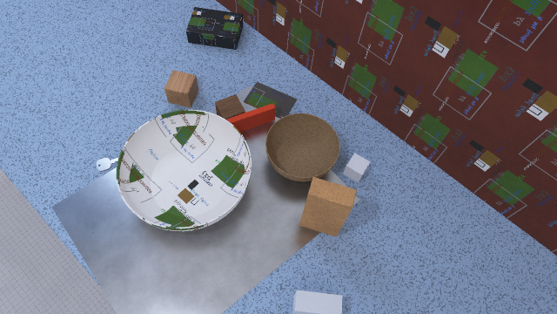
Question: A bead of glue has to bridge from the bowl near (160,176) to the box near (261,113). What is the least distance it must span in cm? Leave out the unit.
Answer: 1.1

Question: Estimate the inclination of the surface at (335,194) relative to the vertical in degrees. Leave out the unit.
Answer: 90

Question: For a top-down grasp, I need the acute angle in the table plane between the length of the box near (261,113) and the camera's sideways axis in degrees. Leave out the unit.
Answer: 24

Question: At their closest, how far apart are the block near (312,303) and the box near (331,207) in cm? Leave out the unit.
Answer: 9.6

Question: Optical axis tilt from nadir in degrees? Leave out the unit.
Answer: 29

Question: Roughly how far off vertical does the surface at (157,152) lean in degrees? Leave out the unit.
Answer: 53

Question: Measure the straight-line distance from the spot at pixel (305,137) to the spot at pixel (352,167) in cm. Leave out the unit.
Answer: 10.4

